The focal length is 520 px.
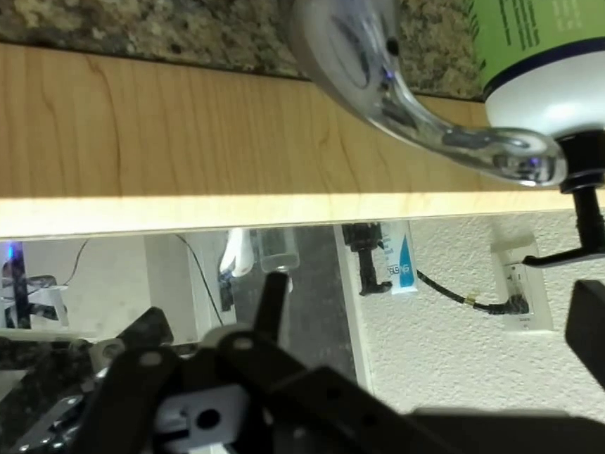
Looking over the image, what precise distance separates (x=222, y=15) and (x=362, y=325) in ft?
2.619

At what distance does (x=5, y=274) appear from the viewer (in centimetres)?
95.1

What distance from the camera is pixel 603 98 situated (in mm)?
205

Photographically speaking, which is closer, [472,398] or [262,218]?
[262,218]

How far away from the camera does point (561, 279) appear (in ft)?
1.999

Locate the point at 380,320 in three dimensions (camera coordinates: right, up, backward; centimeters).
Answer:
(14.0, -16.8, -91.6)

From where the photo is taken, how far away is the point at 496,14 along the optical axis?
221mm

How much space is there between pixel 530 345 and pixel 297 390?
0.644 meters

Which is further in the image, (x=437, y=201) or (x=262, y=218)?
(x=437, y=201)

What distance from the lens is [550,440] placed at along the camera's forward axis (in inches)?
3.36

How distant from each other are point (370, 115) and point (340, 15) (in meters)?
0.035

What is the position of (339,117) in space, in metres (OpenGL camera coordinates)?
(0.018, 0.053, -0.249)

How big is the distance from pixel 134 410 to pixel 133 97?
0.463 feet

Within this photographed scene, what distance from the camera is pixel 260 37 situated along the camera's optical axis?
0.238 meters

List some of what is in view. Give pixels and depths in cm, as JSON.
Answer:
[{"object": "short shiny chrome faucet handle", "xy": [409, 116], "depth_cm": 16.8}]

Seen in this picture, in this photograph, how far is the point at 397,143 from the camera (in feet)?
0.870

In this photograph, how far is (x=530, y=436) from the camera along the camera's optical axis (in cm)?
8.7
